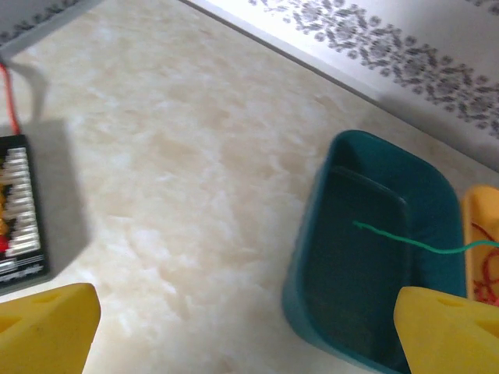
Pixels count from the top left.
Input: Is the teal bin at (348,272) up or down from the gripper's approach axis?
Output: down
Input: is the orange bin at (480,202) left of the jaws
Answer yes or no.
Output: no
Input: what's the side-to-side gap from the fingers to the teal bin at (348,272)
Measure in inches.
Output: right: 4.4 inches
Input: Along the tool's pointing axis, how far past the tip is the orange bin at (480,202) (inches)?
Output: 10.8 inches
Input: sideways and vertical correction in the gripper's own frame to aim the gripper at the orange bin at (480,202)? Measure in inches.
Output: right: 11.8 inches; down: 4.5 inches
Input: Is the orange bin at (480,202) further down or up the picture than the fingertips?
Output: up
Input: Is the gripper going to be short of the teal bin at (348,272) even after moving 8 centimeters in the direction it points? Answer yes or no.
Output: yes
